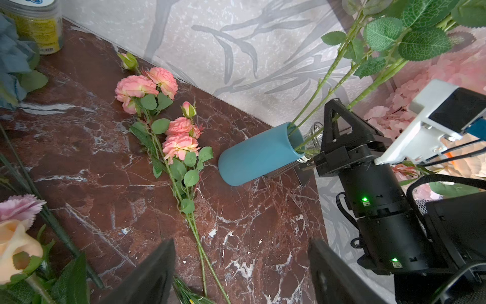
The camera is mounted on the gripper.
> Please report the left/right offset of the jar from the gripper. In inches, please. Leave out the unit. Positive means left.
11.4
> how far do the fingers have to go forward to get to the blue vase
In inches, please. Leave out the unit.
9.8
> how much to nudge the hand left or right for the blue vase
In inches, please. Leave out the unit. Use signs: + is left.
-1.9
